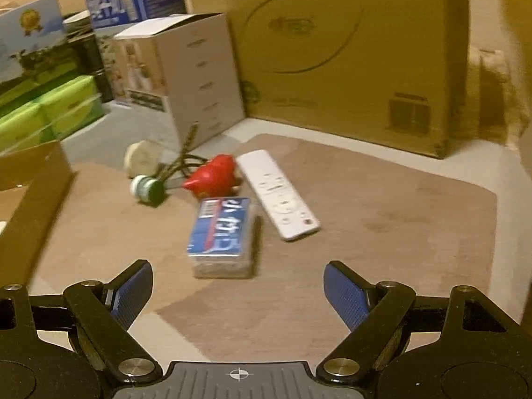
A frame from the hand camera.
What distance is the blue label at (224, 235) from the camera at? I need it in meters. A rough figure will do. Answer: 0.31 m
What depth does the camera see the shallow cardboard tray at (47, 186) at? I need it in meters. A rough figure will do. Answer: 0.43 m
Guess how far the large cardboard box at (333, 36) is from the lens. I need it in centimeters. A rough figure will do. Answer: 39 cm
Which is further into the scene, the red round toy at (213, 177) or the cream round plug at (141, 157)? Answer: The cream round plug
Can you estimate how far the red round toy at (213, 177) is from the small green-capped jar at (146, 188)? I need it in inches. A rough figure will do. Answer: 3 in
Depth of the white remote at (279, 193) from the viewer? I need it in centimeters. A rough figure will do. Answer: 37 cm
